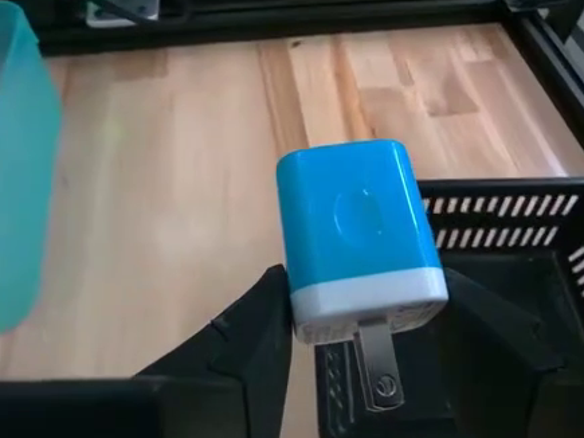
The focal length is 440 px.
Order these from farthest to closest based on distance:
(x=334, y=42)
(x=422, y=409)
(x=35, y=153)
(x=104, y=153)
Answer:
(x=334, y=42) → (x=104, y=153) → (x=35, y=153) → (x=422, y=409)

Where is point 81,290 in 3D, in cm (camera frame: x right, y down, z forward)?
(-11.0, 3.8, 23.8)

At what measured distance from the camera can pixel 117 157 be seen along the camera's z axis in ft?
0.941

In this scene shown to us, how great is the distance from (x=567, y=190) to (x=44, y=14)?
1.182 ft

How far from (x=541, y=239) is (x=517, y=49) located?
18.9 cm

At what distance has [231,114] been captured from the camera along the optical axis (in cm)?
30.3

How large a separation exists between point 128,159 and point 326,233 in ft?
0.761

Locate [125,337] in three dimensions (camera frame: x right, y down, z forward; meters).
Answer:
(-0.082, 0.059, 0.223)

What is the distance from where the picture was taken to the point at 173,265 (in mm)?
243

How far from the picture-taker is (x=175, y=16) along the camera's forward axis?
0.340 meters

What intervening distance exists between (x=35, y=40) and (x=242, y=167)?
0.139 m

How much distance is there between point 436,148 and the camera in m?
0.282

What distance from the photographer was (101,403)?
1.46 inches

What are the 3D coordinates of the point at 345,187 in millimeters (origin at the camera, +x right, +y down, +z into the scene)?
(11, -6, 89)

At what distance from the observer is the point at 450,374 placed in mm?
98

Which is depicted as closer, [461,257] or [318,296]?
[318,296]

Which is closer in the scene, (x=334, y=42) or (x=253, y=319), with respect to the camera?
(x=253, y=319)

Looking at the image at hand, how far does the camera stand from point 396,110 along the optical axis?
0.990ft

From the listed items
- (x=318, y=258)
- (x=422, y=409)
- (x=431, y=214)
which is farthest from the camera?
(x=431, y=214)

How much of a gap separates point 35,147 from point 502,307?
259mm

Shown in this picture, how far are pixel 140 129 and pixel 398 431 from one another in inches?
9.40

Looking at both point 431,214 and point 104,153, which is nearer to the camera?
point 431,214

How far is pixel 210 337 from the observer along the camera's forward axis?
72 mm
